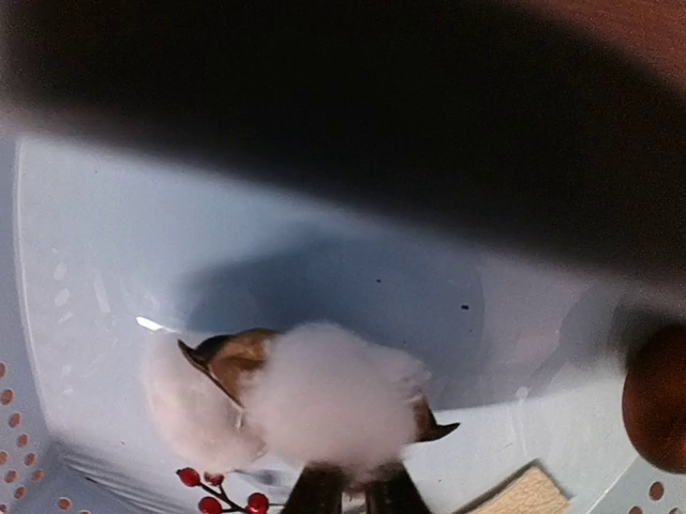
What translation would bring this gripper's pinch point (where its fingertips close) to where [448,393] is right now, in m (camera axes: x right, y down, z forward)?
(0.028, -0.013, 0.008)

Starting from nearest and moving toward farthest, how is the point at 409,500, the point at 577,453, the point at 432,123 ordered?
the point at 409,500, the point at 432,123, the point at 577,453

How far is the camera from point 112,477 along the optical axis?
0.133m

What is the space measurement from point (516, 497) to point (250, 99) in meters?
0.161

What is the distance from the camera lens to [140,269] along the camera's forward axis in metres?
0.098

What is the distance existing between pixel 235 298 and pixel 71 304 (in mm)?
70

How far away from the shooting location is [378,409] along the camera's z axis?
0.082m

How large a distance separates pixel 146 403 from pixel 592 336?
0.153 metres

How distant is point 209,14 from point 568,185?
10.6 centimetres

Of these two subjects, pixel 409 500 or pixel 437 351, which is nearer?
pixel 409 500

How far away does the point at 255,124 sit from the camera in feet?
0.280

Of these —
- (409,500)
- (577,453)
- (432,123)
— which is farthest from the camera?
(577,453)

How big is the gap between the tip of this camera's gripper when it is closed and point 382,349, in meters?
0.030

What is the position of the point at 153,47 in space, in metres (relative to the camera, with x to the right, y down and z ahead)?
(-0.055, -0.059, 0.082)

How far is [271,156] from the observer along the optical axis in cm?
8.7

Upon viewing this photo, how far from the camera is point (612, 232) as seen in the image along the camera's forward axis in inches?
3.29

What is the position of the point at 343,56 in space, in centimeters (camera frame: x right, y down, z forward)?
(-0.1, -4.8, 8.0)

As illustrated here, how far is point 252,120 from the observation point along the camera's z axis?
0.279ft

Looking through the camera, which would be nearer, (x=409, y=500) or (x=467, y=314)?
(x=409, y=500)

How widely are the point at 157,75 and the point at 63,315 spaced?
0.094 m

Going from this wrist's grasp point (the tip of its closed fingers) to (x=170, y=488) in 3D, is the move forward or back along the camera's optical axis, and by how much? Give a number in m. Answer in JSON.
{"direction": "forward", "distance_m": 0.035}

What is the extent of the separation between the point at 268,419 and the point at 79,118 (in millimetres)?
106

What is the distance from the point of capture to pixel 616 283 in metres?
0.087

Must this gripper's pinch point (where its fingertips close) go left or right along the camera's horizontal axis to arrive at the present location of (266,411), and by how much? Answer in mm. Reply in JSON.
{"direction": "left", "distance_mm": 22}

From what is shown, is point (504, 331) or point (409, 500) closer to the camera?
point (409, 500)

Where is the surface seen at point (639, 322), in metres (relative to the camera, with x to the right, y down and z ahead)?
(0.093, 0.022, 0.089)

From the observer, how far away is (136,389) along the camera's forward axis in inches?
4.37
